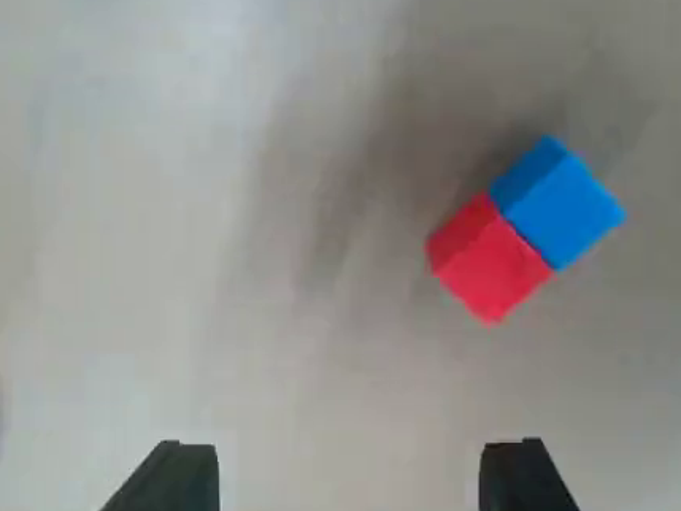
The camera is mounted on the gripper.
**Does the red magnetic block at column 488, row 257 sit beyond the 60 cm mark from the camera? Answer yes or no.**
no

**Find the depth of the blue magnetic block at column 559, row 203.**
22 cm

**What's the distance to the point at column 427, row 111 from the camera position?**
25 cm

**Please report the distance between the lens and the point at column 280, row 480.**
33 cm

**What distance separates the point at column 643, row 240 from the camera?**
27 cm

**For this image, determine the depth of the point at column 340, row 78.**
24 cm

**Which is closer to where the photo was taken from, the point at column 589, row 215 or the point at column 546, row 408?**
the point at column 589, row 215

